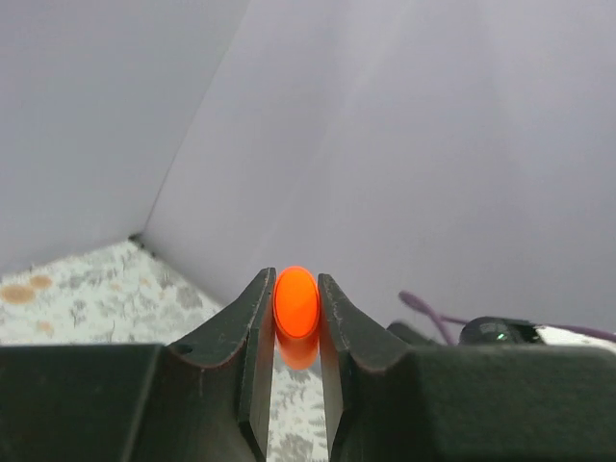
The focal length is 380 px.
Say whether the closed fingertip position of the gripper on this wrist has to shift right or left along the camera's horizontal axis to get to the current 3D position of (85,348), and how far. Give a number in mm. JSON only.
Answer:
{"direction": "left", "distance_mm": 18}

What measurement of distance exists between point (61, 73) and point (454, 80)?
1.770 ft

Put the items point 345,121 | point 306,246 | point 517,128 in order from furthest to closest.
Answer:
point 306,246 > point 345,121 > point 517,128

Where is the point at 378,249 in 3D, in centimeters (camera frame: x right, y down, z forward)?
(13.9, 2.7, 67.0)

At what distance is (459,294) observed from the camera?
2.115 feet

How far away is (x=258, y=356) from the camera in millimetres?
69

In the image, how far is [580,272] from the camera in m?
0.582

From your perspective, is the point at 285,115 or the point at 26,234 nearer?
the point at 26,234

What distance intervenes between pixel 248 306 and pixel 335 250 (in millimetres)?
594

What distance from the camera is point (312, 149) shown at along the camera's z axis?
0.670 metres

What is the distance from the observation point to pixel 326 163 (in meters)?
0.668

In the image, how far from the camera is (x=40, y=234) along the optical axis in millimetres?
547

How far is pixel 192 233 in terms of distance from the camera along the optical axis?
77.3 cm

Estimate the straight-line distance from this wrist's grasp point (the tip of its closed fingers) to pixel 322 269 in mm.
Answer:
559

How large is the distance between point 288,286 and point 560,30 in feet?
2.052

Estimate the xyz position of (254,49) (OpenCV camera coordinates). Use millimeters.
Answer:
(-81, -327, 665)

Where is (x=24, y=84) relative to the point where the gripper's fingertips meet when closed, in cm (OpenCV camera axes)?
(-29.4, -17.9, 25.0)

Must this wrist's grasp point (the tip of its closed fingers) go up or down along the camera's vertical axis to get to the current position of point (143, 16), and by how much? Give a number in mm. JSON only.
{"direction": "up", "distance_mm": 300}

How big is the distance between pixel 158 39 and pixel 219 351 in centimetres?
57.5

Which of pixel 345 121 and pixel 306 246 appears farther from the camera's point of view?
pixel 306 246

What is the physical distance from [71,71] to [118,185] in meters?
0.234

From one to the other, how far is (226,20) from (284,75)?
130 millimetres

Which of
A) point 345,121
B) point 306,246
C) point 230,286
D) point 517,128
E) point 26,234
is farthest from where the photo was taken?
point 230,286

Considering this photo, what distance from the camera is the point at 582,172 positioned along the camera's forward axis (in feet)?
1.812

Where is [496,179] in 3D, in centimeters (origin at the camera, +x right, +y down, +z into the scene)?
(30.8, -8.7, 59.1)

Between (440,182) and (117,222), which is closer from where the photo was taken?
(440,182)

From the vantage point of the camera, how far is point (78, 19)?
0.410 metres
